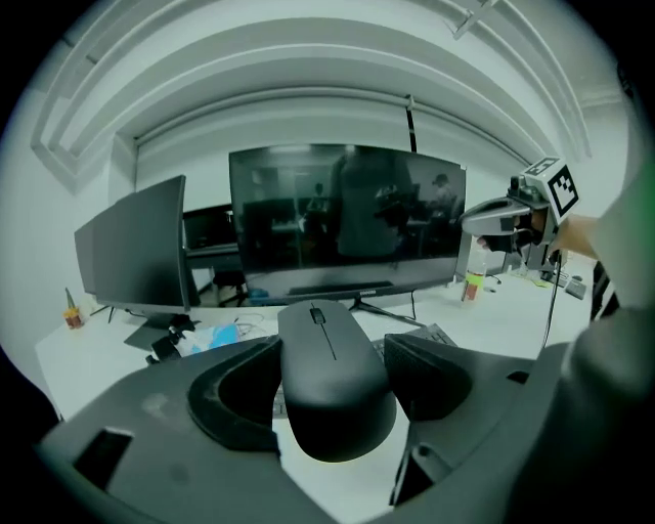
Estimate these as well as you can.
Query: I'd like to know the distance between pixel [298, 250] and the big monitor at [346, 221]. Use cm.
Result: 12.5 cm
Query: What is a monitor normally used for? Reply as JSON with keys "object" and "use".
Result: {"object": "monitor", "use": "displaying images and text from a computer"}
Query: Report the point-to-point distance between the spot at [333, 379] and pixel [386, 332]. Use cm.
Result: 37.9 cm
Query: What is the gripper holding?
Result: It is holding a dark computer mouse between its fingers.
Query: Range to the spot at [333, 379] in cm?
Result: 6.6 cm
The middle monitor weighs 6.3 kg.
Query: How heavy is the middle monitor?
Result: The middle monitor weighs 6.3 kg.
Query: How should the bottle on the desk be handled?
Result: Grip it gently around the middle and keep it upright so that it doesn't spill.
